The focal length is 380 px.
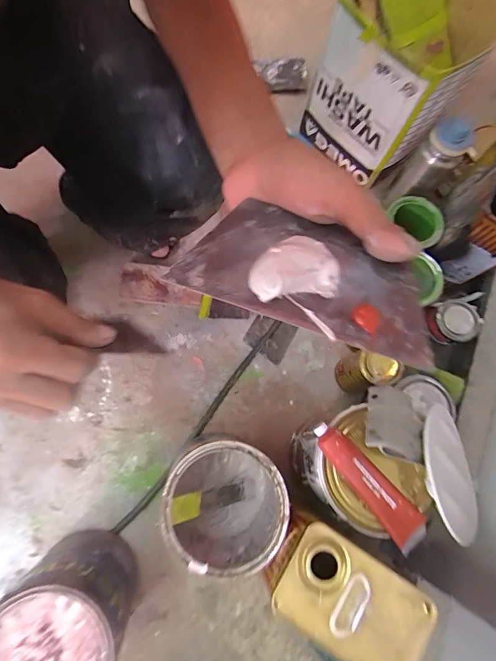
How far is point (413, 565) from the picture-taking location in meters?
0.550

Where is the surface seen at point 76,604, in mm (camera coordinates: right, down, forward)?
(-198, 314, 446)

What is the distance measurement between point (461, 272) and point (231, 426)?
493mm

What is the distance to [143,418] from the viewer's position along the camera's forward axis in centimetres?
70.1

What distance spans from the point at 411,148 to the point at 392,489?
1.906ft

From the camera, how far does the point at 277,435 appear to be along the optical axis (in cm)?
71.1

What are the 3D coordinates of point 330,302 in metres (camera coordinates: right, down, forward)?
(0.046, -0.017, 0.221)

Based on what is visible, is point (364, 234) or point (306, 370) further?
point (306, 370)

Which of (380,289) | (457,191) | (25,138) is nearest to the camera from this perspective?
(380,289)

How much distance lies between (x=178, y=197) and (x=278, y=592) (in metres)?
0.438

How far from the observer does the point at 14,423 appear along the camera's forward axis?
673mm

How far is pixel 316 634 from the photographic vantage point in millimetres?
426

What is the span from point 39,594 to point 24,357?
1.187ft

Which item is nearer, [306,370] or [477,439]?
[477,439]

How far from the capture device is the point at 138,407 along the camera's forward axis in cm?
70.5

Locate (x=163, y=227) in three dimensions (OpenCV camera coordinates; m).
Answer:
(-0.119, -0.146, 0.528)

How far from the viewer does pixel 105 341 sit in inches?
12.09

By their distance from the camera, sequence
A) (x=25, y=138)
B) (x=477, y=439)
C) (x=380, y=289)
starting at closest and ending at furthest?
(x=380, y=289), (x=25, y=138), (x=477, y=439)

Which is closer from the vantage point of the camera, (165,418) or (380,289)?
(380,289)

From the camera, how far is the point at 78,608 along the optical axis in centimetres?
44.6

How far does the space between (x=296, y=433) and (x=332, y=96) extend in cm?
62.2

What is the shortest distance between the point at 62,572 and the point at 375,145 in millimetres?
819

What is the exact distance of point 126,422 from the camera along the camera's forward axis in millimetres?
697
